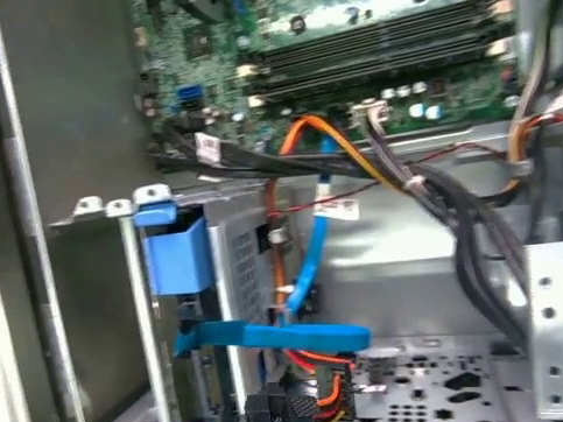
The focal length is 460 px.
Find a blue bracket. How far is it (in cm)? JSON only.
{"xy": [330, 338], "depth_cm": 18.4}
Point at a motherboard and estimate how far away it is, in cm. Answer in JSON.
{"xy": [253, 41], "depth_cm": 31.4}
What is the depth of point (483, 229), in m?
0.218
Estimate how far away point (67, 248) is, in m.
0.238
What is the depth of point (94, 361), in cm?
26.0
